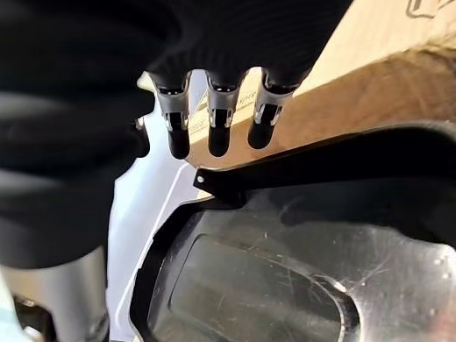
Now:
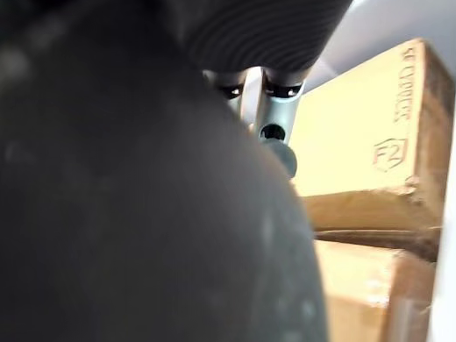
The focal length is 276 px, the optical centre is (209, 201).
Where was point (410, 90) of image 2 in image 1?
out of view
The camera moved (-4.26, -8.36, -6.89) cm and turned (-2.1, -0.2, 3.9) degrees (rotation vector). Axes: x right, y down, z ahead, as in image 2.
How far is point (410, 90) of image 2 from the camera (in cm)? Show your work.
In image 1: out of view, so can't triangulate
Depth ≈ 23.5 cm
